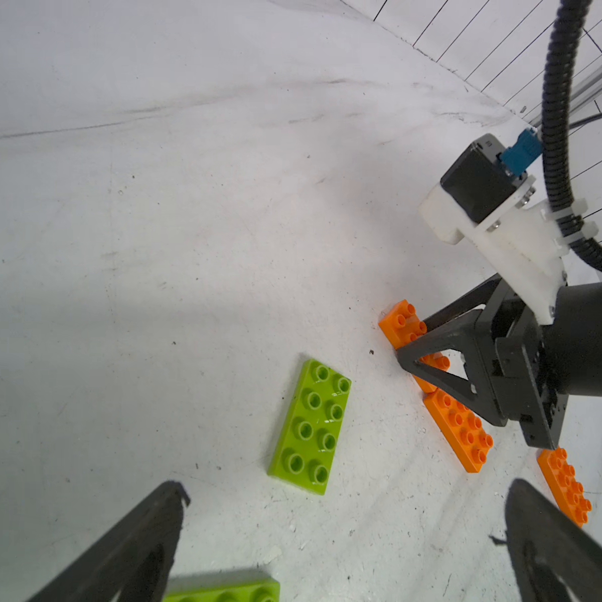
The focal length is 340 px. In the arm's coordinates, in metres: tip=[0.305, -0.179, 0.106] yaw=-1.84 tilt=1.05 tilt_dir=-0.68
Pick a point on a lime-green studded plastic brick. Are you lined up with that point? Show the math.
Lime-green studded plastic brick: pixel (302, 460)
Spot straight below the gripper: (222, 486)
Offset right in the image ≈ 0.035 m
Offset up in the image ≈ 0.011 m
Image right, in the arm's axes = (cos(yaw), sin(yaw)) = (cos(-1.84), sin(-1.84)) = (-0.266, -0.964)
Image up, in the arm's axes = (-sin(yaw), cos(yaw)) = (0.964, -0.266)
Move = offset right × image right + offset up × image up = 0.035 × (-0.266, -0.964) + 0.011 × (0.964, -0.266) = (0.001, -0.037) m
New position = tip + move = (0.305, -0.179) + (0.001, -0.037) = (0.306, -0.216) m
Distance to move = √(0.001² + (-0.037)²) = 0.037 m
Lined up (within 0.02 m)? 0.037 ≥ 0.02, so no
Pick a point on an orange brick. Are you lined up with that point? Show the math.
Orange brick: pixel (566, 487)
Spot straight below the gripper: (222, 486)
Offset right in the image ≈ 0.316 m
Offset up in the image ≈ -0.006 m
Image right, in the arm's axes = (cos(yaw), sin(yaw)) = (cos(-1.84), sin(-1.84)) = (-0.266, -0.964)
Image up, in the arm's axes = (-sin(yaw), cos(yaw)) = (0.964, -0.266)
Move = offset right × image right + offset up × image up = 0.316 × (-0.266, -0.964) + (-0.006) × (0.964, -0.266) = (-0.090, -0.303) m
New position = tip + move = (0.305, -0.179) + (-0.090, -0.303) = (0.215, -0.482) m
Distance to move = √((-0.090)² + (-0.303)²) = 0.316 m
Lined up (within 0.02 m)? 0.316 ≥ 0.02, so no
